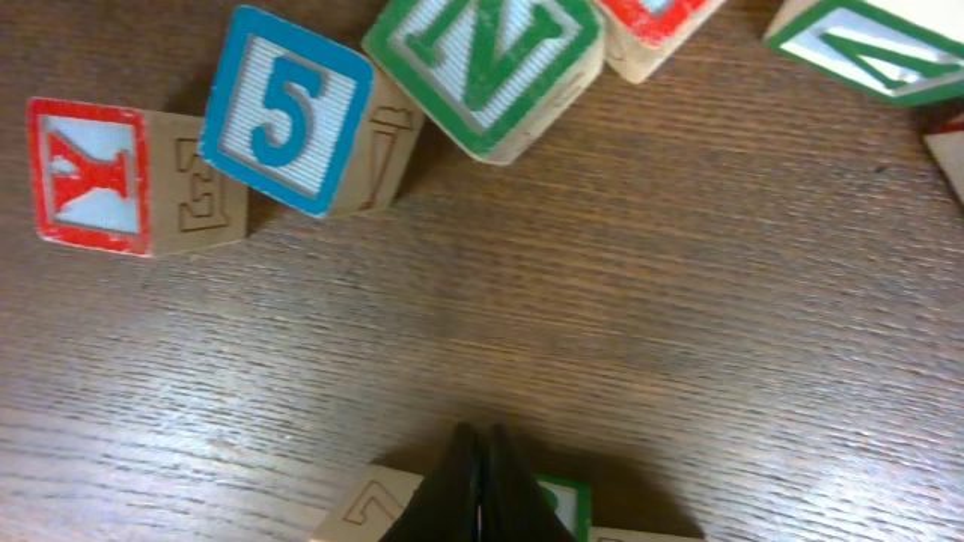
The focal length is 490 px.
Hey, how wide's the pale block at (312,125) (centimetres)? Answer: 4.1 cm
